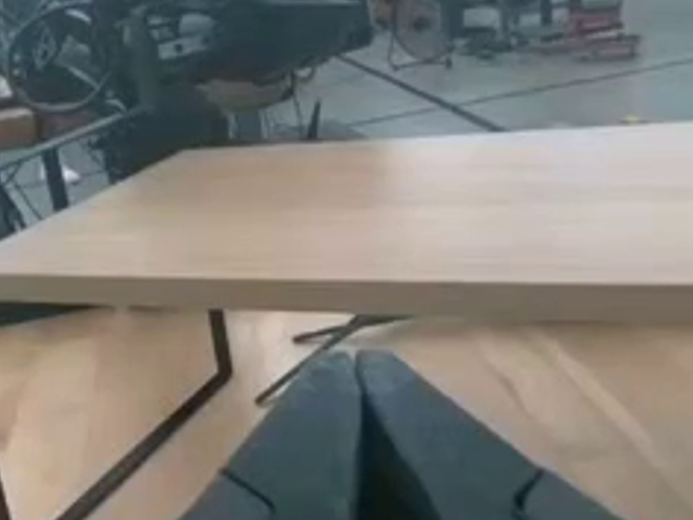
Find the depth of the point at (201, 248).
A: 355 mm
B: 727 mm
A
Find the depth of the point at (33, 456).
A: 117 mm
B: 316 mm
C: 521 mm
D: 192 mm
C
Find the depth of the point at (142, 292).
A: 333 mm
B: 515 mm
A
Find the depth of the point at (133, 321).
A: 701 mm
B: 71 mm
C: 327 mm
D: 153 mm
A
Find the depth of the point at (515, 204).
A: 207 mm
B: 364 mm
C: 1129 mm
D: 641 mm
B
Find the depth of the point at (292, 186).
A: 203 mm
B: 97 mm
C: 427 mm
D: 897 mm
C
